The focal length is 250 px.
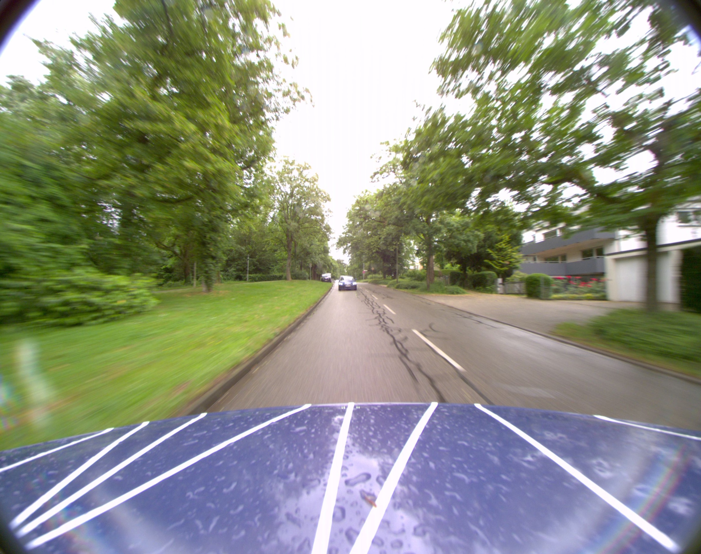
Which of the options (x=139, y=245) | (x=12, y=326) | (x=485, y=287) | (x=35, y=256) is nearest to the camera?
(x=12, y=326)

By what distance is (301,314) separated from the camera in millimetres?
9835

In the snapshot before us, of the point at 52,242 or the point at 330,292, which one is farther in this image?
the point at 330,292

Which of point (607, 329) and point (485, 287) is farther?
point (485, 287)

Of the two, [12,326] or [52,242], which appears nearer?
[12,326]

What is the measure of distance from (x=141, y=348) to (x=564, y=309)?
1574 cm

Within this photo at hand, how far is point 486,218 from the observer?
10.3m

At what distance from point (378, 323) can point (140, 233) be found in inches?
408

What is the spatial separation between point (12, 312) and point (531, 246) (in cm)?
3531

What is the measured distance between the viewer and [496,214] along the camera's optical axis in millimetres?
10214

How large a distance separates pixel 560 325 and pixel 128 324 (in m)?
13.8

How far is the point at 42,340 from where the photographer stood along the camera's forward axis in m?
5.59

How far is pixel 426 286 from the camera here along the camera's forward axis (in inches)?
991

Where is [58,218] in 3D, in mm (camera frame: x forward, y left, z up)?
(8104, 9679, 2022)

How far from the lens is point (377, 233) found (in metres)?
39.5

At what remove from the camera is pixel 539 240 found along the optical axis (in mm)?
28377

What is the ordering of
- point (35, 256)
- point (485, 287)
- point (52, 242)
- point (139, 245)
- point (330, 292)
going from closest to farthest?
point (35, 256)
point (52, 242)
point (139, 245)
point (485, 287)
point (330, 292)

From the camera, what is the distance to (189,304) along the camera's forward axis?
11.7 m

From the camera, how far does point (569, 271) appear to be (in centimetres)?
2208

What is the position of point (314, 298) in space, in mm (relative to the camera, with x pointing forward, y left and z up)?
(15529, 2340, -1159)

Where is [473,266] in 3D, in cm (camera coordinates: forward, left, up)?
(2741, -1360, 152)

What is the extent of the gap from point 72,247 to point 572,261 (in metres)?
34.4

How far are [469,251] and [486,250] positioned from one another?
2998 mm
